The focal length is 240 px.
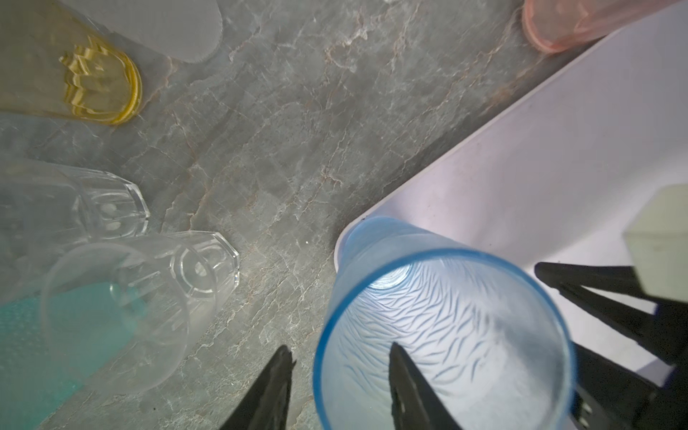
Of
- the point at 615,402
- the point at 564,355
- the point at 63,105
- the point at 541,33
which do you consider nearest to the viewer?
the point at 564,355

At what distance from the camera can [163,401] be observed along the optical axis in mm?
241

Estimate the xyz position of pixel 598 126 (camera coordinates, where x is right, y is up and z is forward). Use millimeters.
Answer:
(211, 71, 198)

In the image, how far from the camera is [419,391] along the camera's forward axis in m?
0.068

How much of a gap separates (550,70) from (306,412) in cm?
36.0

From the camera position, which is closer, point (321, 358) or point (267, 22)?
point (321, 358)

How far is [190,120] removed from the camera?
206 mm

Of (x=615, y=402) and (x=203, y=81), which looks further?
(x=203, y=81)

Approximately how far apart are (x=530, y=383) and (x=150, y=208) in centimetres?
27.9

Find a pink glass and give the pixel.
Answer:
(558, 22)

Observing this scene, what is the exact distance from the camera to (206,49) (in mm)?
189

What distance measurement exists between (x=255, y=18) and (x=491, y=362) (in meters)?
0.263

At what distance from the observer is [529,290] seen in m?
0.073

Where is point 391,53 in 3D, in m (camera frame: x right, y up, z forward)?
(0.041, 0.126, 0.196)

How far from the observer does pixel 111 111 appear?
0.201 m

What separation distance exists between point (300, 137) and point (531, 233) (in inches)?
8.48

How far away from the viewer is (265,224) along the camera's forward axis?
216 millimetres

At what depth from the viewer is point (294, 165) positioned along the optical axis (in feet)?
0.685
